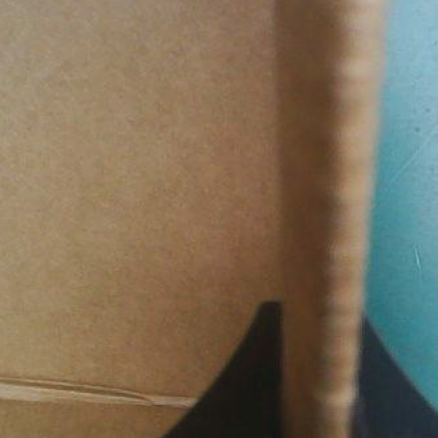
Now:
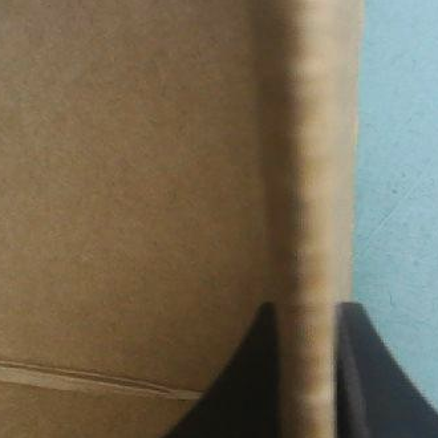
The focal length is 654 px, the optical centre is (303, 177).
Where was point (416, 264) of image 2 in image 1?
out of view
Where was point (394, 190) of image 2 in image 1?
[417, 128]
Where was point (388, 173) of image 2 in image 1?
[409, 108]
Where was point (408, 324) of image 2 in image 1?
[435, 283]
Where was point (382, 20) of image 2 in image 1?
out of view
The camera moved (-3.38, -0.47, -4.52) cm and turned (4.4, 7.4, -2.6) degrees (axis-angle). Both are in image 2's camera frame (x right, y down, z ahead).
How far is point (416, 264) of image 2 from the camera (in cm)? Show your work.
In image 1: out of view, so can't triangulate
Depth by eye ≈ 32.8 cm
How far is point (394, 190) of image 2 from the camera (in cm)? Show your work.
In image 1: (417, 128)
Lens distortion: small
Without the rotation = (417, 128) rotated by (-4.4, -7.4, 2.6) degrees = (332, 182)
Shift in x = 332 − 394 = -62 px
Pixels from centre = 332 − 303 = 29 px
Depth = (focal length × move right − pixels from centre × move ahead) / shift = (654 × (-3.38) − 29 × (-4.52)) / (-62) = (-2210.52 − (-131.08)) / (-62) = -2079.44 / (-62) = 33.5 cm
